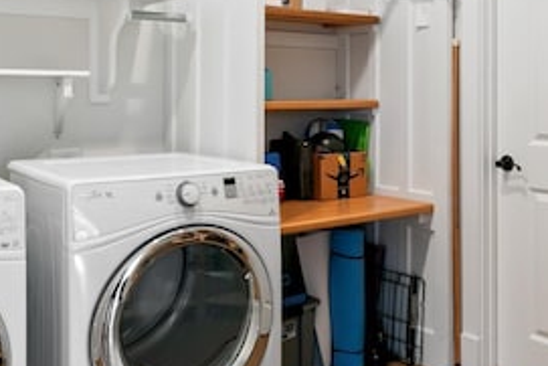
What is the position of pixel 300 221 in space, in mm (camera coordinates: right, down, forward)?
(100, 134, 2549)

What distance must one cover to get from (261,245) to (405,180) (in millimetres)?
1087

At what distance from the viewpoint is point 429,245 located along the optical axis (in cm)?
298

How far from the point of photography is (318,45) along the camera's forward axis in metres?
3.31

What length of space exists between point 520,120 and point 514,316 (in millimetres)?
795

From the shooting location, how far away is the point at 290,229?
8.11 ft

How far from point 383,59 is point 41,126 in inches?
58.2

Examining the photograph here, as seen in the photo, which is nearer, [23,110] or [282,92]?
[23,110]

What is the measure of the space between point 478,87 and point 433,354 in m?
1.15

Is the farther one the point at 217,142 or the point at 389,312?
the point at 389,312

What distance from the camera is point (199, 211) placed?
204cm

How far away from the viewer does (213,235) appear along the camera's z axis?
6.78 feet

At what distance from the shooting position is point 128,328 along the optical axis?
208 centimetres

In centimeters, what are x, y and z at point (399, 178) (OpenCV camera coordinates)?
(56, -2, 307)

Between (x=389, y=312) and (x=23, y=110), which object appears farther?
(x=389, y=312)

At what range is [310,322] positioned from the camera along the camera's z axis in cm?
289

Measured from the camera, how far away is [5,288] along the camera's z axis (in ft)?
6.01

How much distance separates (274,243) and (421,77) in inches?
45.3

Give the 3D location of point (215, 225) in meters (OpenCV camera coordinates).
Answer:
(-0.17, 0.12, 2.07)

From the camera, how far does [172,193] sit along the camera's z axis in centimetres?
200

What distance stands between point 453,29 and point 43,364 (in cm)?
195
